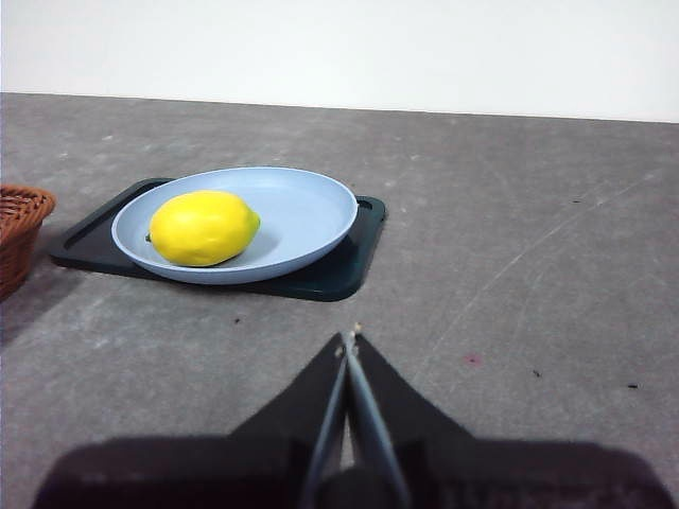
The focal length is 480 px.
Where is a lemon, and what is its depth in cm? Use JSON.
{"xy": [204, 227], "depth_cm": 34.2}
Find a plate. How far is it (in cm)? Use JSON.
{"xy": [308, 207], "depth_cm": 45.1}
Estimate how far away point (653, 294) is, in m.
0.353
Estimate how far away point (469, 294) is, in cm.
35.7
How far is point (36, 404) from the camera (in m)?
0.274
